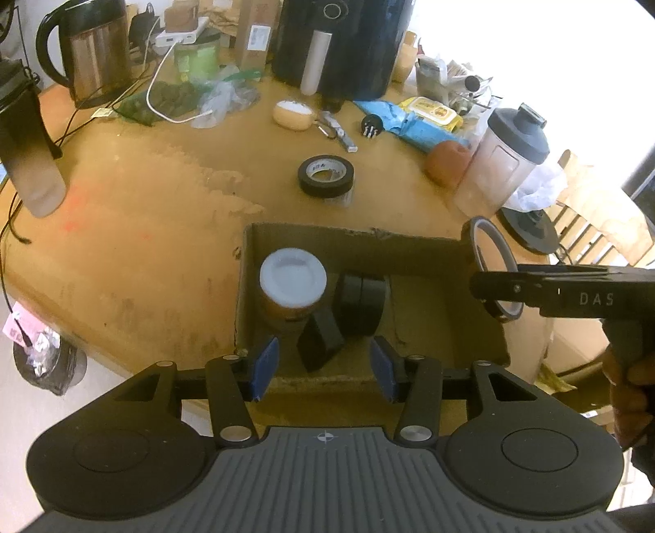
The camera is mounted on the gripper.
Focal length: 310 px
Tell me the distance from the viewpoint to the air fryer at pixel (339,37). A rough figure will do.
43 centimetres
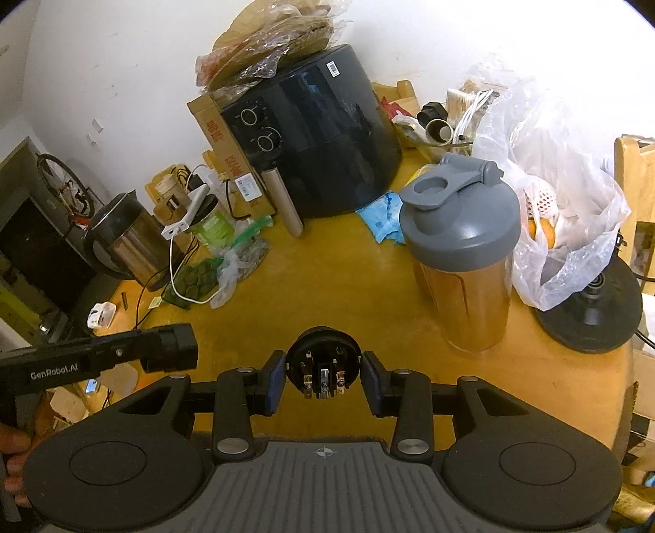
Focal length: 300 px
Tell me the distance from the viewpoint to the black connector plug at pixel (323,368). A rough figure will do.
12 centimetres
